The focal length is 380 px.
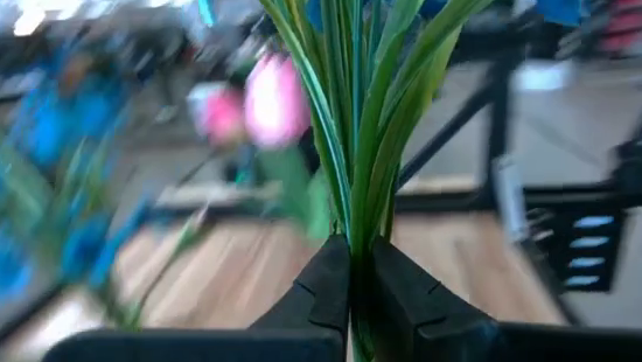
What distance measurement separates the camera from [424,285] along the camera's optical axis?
7.5 centimetres

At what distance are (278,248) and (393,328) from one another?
636mm

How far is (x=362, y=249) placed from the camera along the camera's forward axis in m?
0.09

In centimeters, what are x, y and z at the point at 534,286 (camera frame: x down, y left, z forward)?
(14.7, -29.6, 51.7)

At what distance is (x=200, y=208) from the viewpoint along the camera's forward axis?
862 mm

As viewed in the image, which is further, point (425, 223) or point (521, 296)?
point (425, 223)

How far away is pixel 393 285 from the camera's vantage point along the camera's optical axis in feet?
0.24

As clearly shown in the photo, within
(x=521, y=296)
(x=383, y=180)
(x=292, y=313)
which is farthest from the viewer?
(x=521, y=296)

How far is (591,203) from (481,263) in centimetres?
29.6

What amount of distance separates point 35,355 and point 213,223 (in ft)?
1.24

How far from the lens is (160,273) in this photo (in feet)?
2.13

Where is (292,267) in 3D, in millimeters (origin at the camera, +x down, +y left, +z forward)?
(144, 47, 626)

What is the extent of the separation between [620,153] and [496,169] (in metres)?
0.23

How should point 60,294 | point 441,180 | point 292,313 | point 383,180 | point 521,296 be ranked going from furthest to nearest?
1. point 441,180
2. point 60,294
3. point 521,296
4. point 383,180
5. point 292,313

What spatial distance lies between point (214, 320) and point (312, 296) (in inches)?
19.98

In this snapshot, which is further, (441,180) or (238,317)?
(441,180)

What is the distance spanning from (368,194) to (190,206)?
2.737 feet

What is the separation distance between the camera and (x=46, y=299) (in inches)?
23.78

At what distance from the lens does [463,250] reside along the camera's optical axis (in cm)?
62.0

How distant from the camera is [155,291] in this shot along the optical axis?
602mm

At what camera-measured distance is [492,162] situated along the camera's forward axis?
2.277 ft

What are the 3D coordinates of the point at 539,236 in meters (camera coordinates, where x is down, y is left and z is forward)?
(0.108, -0.427, 0.729)

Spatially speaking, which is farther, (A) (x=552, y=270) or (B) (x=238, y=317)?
(A) (x=552, y=270)
